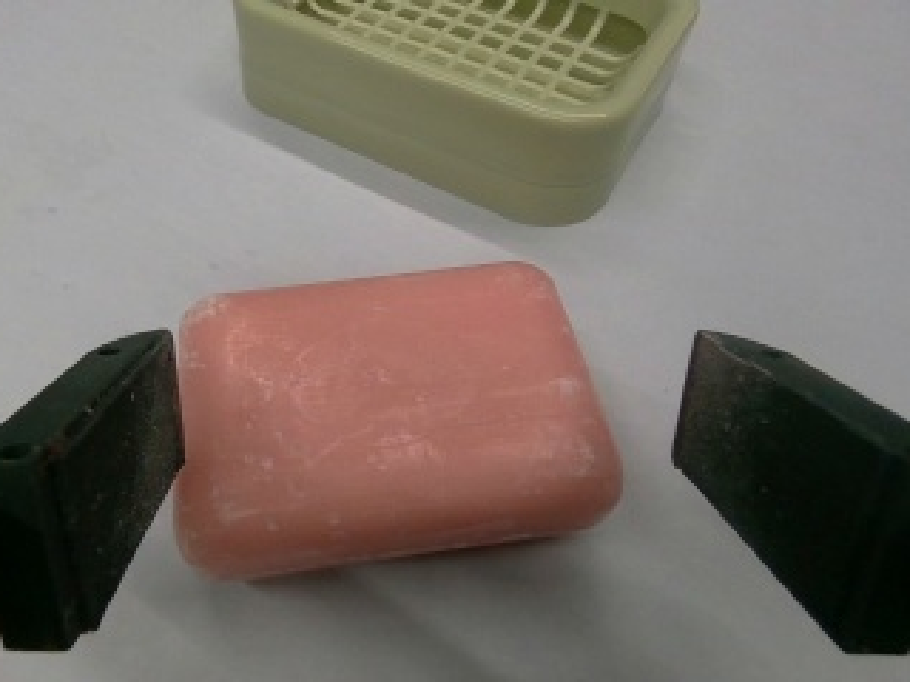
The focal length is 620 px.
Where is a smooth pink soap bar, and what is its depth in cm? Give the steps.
Pixel: (396, 433)
Opposite edges: (187, 442), (593, 391)
Span in the image = sqrt((593 - 187)^2 + (442 - 391)^2) = 409 px
Real span: about 7.1 cm
Depth = focal length * real span / span in the image = 620 * 7.1 / 409 = 10.8 cm
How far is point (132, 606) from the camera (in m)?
0.118
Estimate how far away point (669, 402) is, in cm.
14.1
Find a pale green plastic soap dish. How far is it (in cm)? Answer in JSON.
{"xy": [493, 92], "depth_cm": 15.0}
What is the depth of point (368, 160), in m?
0.184
